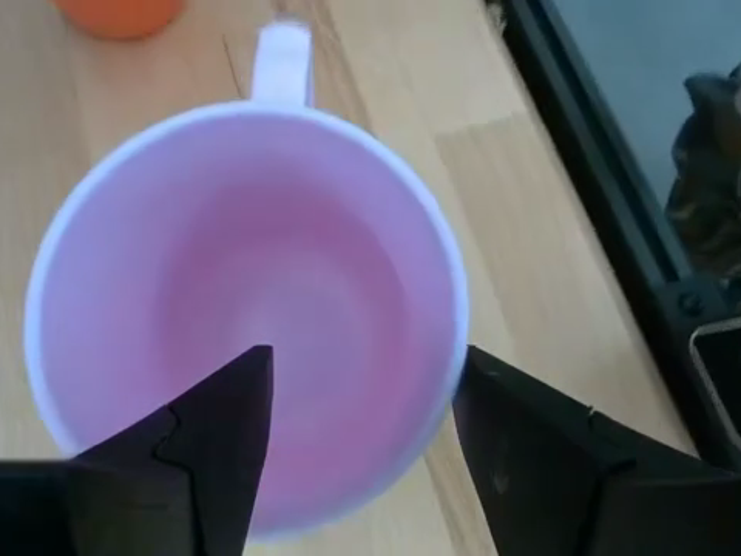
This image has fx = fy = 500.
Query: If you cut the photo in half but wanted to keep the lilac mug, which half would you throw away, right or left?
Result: Right.
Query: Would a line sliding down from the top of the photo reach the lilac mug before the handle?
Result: No.
